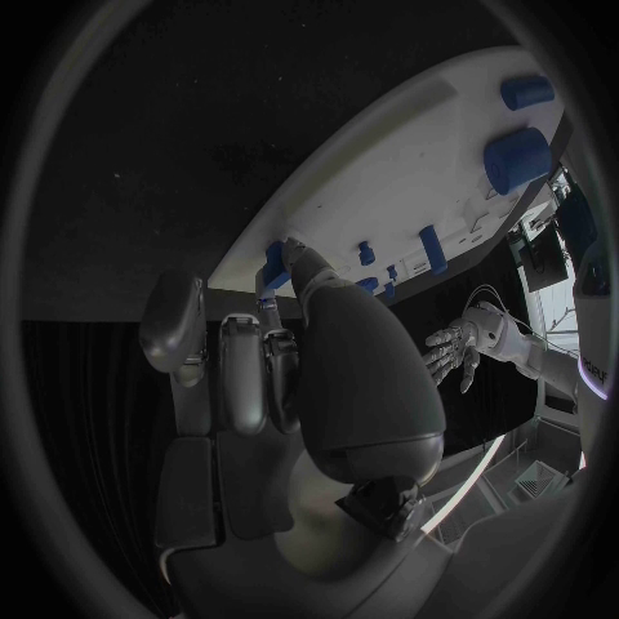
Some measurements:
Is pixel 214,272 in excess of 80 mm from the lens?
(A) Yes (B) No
A
